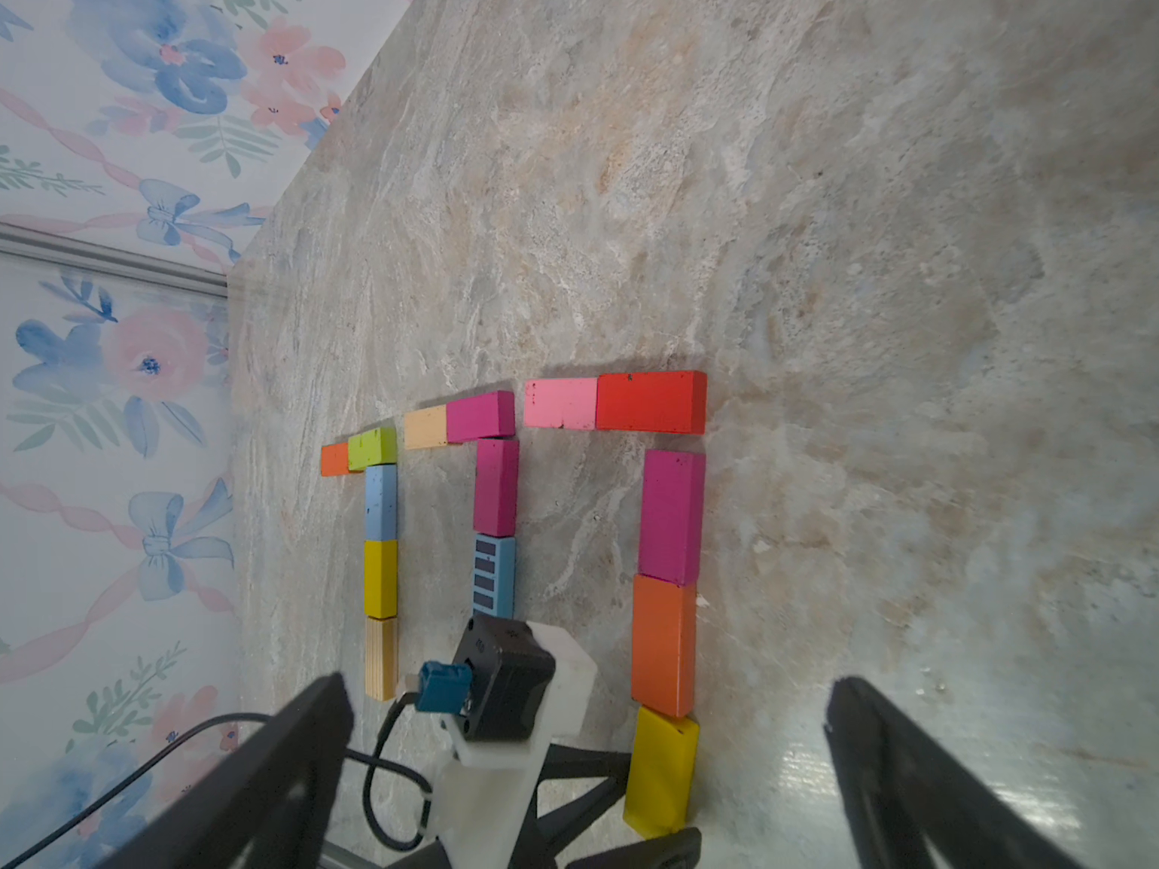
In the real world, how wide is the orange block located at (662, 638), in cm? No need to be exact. About 3 centimetres
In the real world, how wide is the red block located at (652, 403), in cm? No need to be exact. About 3 centimetres
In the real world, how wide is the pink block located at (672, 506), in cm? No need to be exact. About 3 centimetres
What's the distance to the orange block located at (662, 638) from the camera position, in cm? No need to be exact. About 26 centimetres
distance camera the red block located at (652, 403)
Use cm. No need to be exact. About 27 centimetres
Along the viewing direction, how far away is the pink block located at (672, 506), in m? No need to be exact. About 0.26 metres
